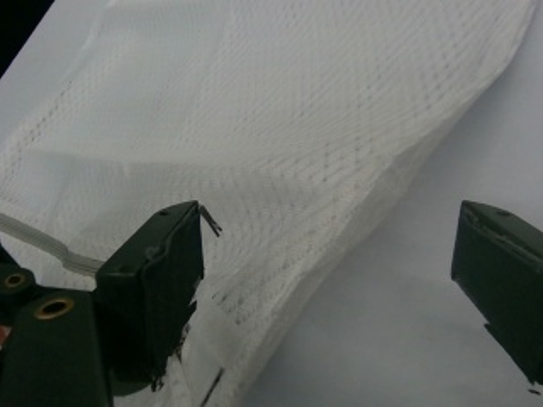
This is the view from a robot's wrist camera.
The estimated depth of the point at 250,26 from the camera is 10 in.
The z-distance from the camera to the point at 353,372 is 6 in.
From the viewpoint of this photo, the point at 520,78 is 6 in away.
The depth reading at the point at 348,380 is 6 in.
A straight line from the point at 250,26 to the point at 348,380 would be 9 in long.
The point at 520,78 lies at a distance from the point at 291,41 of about 5 in.
